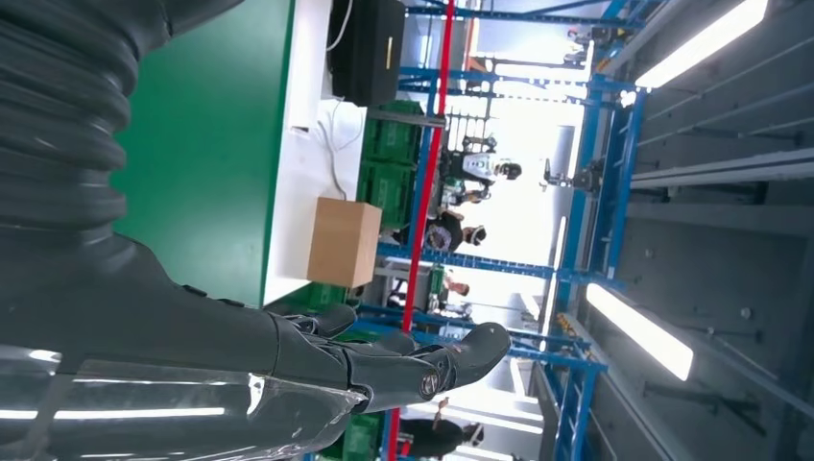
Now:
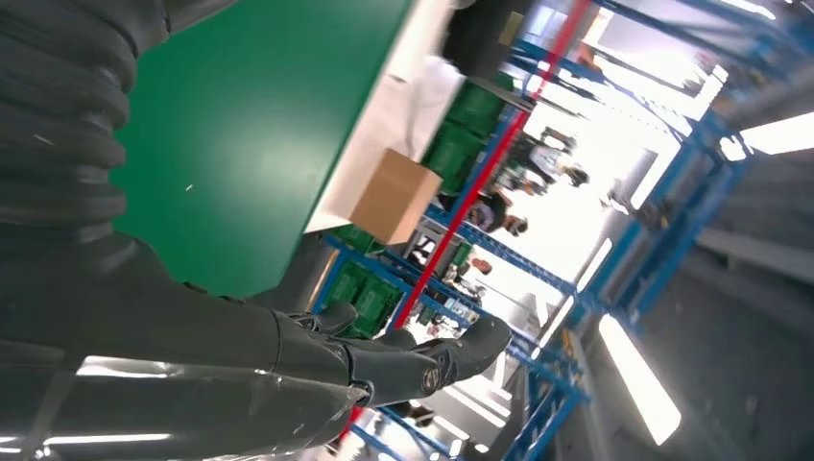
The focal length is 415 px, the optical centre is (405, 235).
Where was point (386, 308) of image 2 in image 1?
hidden
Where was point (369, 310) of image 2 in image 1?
hidden
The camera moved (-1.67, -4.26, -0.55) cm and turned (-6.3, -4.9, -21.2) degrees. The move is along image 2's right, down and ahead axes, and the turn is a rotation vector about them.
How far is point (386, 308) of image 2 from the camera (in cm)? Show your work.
Same point in image 1: hidden, so can't triangulate
Depth ≈ 285.8 cm
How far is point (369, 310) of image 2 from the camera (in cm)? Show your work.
Same point in image 1: hidden, so can't triangulate
Depth ≈ 283.5 cm
